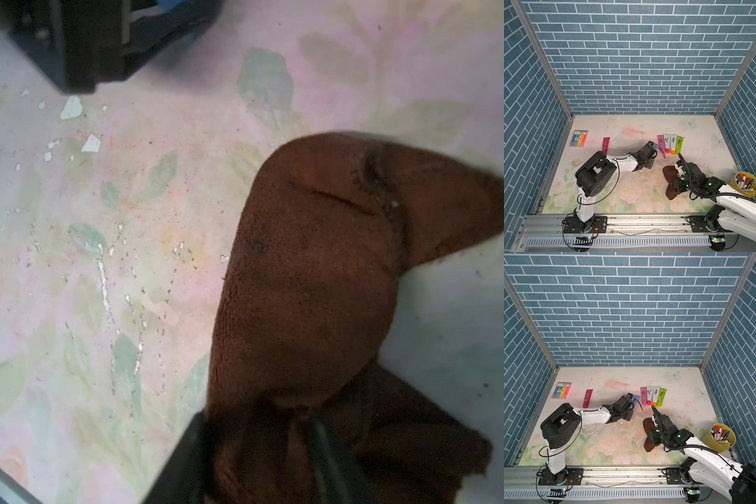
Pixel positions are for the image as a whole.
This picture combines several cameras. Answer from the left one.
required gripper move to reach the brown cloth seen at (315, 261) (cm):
right: 2.8, up: 3.2, forward: 4.8
